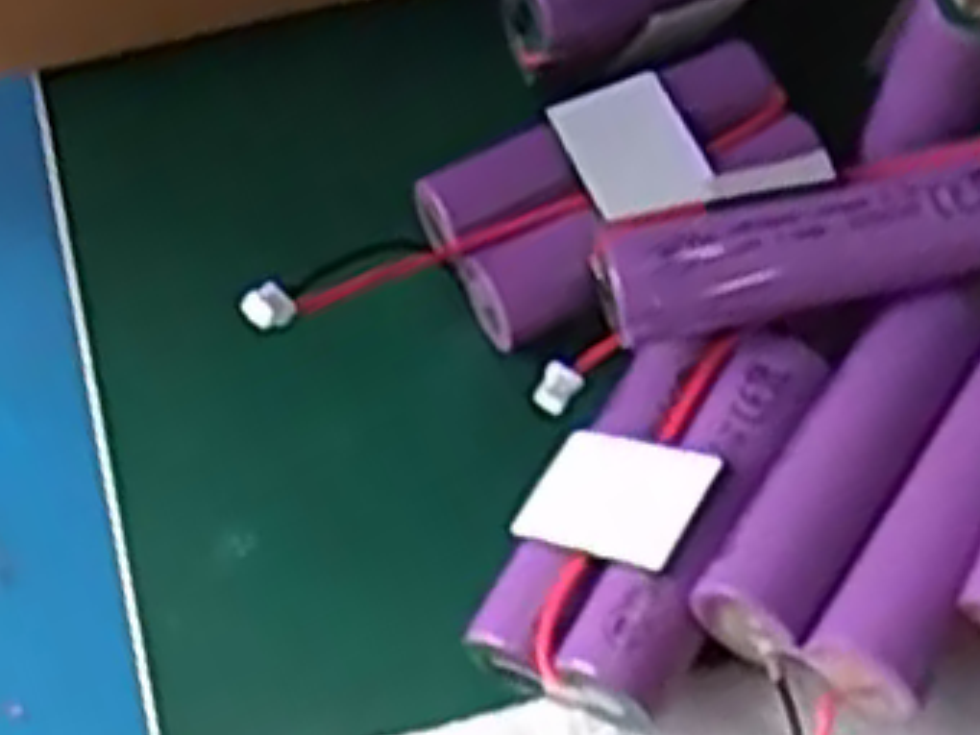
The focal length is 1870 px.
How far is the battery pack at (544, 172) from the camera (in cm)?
33.1
